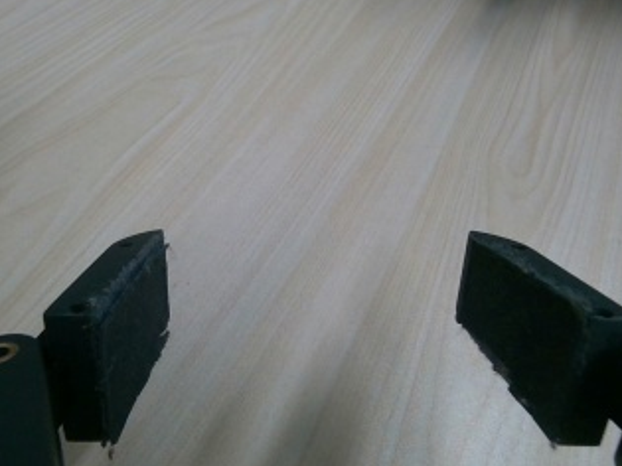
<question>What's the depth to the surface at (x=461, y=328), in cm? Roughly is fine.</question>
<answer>approx. 15 centimeters</answer>
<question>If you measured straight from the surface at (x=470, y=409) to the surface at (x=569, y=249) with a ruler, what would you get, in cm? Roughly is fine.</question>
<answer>approx. 8 centimeters</answer>
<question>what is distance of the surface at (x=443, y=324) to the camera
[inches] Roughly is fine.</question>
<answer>approx. 6 inches</answer>
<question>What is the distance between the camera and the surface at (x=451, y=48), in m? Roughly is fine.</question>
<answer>approx. 0.26 meters</answer>
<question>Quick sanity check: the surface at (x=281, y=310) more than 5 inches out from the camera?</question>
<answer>yes</answer>
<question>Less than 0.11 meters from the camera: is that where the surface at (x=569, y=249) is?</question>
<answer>no</answer>
